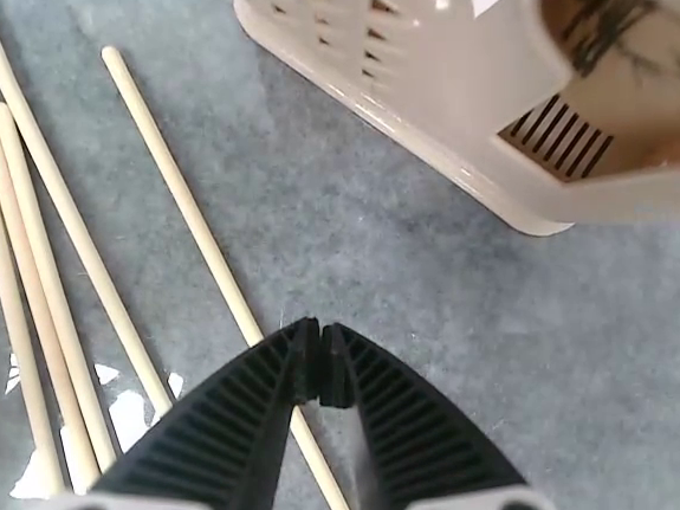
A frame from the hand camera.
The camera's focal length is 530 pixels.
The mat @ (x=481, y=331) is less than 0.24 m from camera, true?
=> Yes
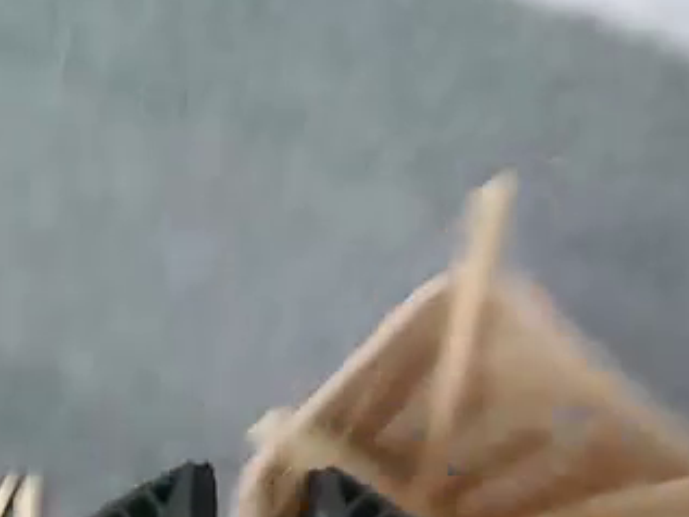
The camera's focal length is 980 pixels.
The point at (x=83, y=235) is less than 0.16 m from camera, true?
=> No
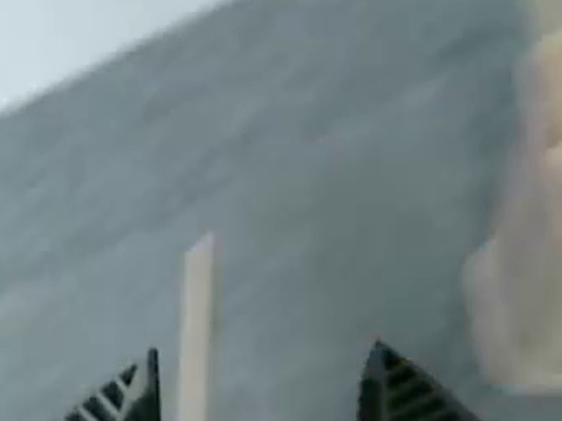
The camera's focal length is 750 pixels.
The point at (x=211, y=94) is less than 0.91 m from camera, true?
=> Yes
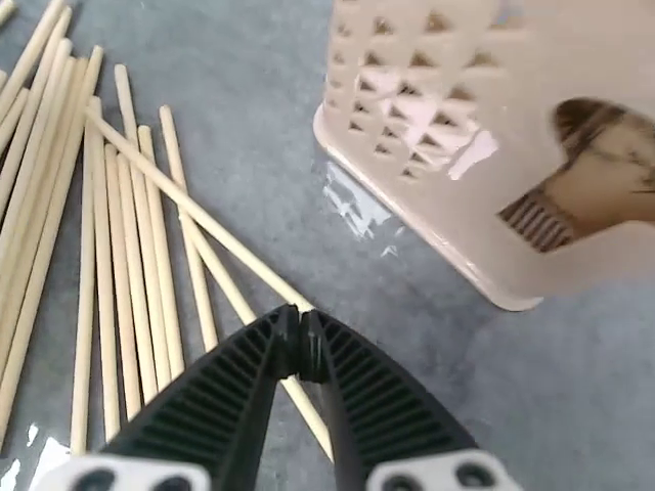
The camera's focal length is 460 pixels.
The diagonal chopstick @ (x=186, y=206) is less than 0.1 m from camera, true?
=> No
